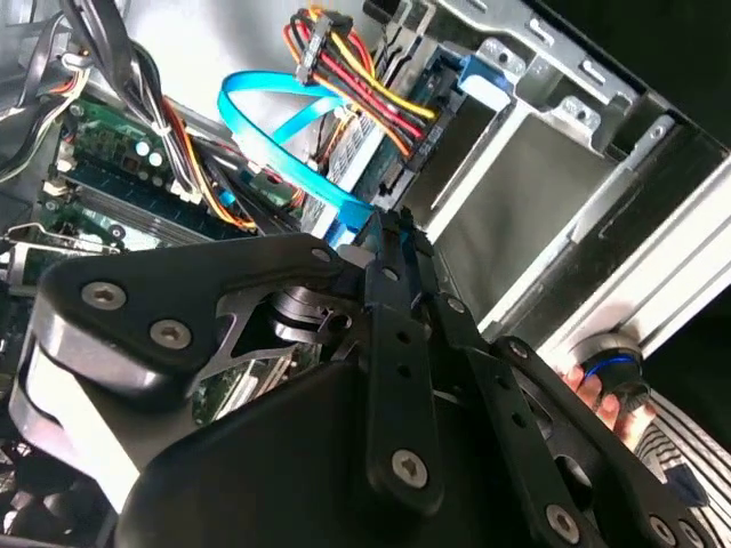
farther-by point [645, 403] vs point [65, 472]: 9.5 cm
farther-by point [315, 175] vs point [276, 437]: 9.3 cm
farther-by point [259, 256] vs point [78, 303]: 3.2 cm
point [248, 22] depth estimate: 27.3 cm
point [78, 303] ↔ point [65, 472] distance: 32.5 cm
